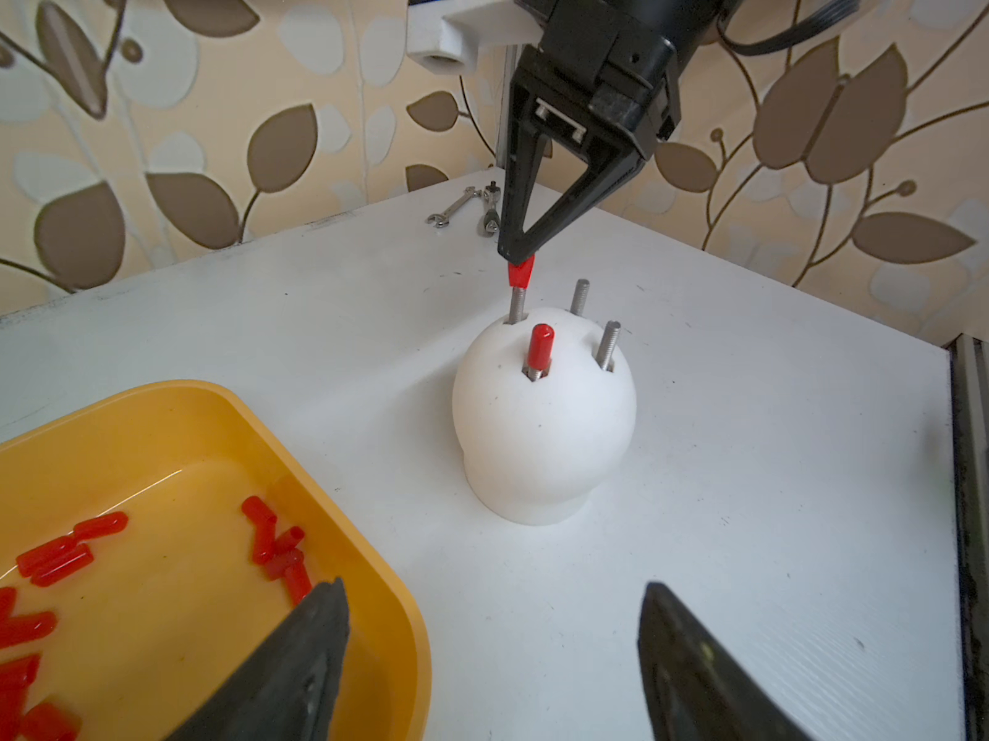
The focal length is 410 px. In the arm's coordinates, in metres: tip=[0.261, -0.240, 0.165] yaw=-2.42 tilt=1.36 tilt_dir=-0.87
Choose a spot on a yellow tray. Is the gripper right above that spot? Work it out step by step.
Yellow tray: pixel (170, 608)
Where the gripper would land: below the picture
Error right in the picture: about -0.159 m
Error up in the picture: about 0.055 m
Picture right, in the arm's axes = (cos(yaw), sin(yaw)) = (cos(-2.42), sin(-2.42)) = (-0.751, -0.661)
Picture up, in the arm's axes = (-sin(yaw), cos(yaw)) = (0.661, -0.751)
Move = error right * picture right + error up * picture up = -0.159 * (-0.751, -0.661) + 0.055 * (0.661, -0.751) = (0.156, 0.064) m
New position = tip + move = (0.261, -0.240) + (0.156, 0.064) = (0.417, -0.176) m
Length of the move = sqrt(0.156^2 + 0.064^2) = 0.169 m
Lined up (within 0.02 m)? 0.169 >= 0.02, so no
